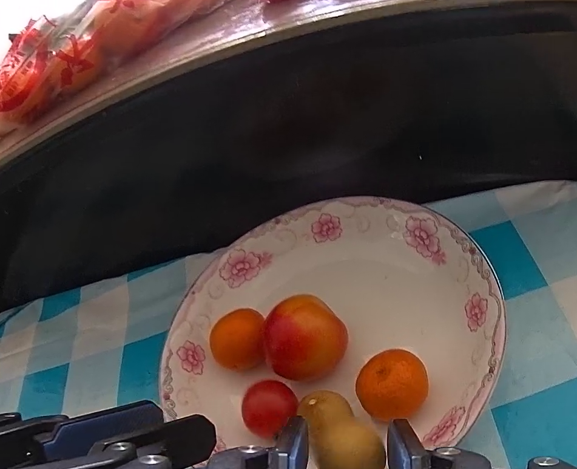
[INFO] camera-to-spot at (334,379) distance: 0.223 m
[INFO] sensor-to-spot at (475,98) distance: 0.232 m
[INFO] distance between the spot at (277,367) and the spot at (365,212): 0.108 m
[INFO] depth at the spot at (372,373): 0.191 m
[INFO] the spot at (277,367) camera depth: 0.214 m
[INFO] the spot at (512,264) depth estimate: 0.236 m
